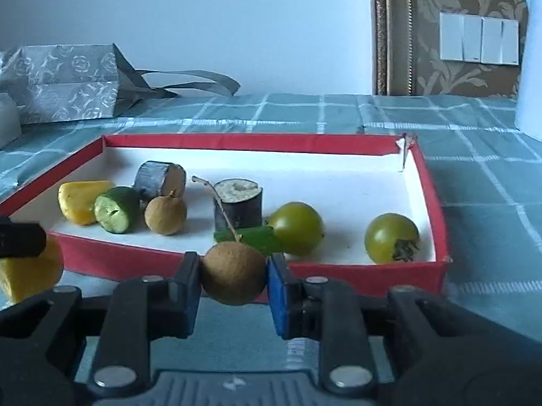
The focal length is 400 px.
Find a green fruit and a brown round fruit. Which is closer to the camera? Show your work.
Green fruit: at (392, 238), depth ~ 22.0 cm
Brown round fruit: at (234, 267), depth ~ 12.7 cm
Compare the depths: 12.7 < 22.0
Answer: brown round fruit
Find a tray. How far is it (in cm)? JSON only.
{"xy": [353, 179], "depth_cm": 34.7}
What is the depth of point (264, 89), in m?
0.818
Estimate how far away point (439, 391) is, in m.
0.048
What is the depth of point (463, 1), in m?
0.621
